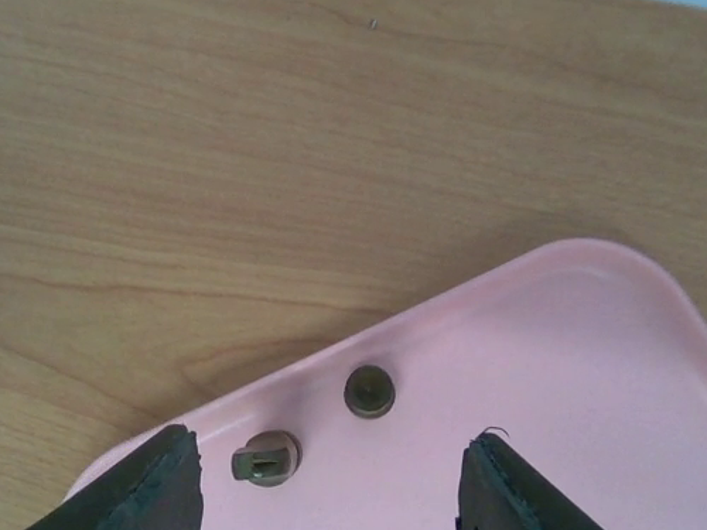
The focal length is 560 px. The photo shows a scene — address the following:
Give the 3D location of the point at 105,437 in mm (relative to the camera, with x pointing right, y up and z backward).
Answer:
(-87, -60, -189)

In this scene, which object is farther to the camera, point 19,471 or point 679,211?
point 679,211

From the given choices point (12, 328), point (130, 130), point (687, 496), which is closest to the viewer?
point (687, 496)

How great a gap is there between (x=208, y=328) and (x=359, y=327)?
5.5cm

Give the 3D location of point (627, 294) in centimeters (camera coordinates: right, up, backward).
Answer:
(9.4, -1.0, -19.5)

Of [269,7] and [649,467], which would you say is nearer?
[649,467]

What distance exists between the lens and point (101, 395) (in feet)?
0.633

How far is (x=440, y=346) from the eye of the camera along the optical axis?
0.631ft

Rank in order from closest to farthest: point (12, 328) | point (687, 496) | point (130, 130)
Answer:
point (687, 496) → point (12, 328) → point (130, 130)

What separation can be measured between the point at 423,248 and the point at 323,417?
0.071 meters

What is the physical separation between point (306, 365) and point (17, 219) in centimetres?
13.2

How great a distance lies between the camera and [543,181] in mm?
211

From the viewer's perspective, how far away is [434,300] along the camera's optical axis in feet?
0.615

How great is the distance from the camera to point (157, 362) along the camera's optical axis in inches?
7.71

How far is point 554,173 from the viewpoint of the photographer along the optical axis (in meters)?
0.212

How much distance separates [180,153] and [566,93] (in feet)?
0.509

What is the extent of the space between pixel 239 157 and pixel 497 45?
114mm

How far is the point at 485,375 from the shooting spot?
190 mm

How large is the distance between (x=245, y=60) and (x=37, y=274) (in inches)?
4.73

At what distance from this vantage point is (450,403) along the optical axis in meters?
0.187

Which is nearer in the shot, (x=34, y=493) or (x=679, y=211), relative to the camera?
(x=34, y=493)

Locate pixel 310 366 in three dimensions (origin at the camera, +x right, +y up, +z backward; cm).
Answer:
(-1.4, -3.4, -18.4)

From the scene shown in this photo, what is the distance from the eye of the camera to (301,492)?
0.592ft
